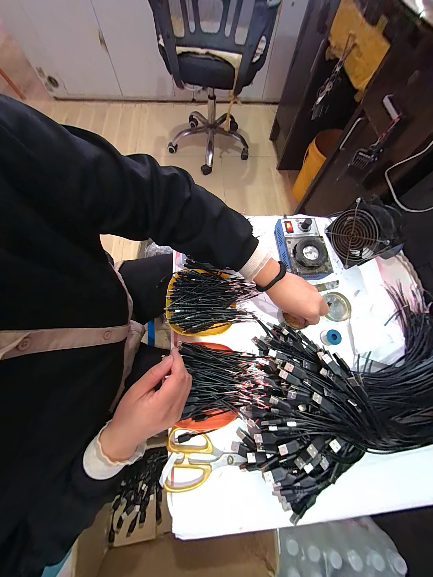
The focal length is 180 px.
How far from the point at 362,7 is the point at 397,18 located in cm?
18.6

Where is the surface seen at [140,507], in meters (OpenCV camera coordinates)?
(-0.216, 0.625, 0.519)

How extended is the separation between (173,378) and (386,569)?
86.7cm

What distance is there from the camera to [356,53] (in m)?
0.628

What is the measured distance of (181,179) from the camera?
0.260 meters

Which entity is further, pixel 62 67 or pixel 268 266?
pixel 62 67

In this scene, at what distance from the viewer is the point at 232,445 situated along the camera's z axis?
32.1 centimetres

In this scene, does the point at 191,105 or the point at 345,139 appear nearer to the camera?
the point at 345,139

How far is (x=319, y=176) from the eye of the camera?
86.4 centimetres

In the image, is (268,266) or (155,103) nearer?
(268,266)

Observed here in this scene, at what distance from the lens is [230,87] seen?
2.854 ft

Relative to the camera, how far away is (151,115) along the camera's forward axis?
1.322 m

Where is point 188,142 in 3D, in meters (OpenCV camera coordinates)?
(-0.191, -0.996, 1.242)

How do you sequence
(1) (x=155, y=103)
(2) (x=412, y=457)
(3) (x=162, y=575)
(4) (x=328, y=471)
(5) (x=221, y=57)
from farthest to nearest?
1. (1) (x=155, y=103)
2. (5) (x=221, y=57)
3. (3) (x=162, y=575)
4. (2) (x=412, y=457)
5. (4) (x=328, y=471)

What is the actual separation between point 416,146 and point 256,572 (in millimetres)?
1100

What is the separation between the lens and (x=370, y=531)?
547 millimetres

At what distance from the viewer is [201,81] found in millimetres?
836

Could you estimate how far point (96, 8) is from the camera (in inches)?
36.72

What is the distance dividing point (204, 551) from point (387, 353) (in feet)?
2.185

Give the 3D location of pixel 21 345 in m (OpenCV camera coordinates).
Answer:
(-0.182, 0.054, 0.171)

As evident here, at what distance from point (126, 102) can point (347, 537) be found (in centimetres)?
237.9

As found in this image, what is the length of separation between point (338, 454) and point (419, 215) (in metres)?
0.546

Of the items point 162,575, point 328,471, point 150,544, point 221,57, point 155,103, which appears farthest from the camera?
point 155,103
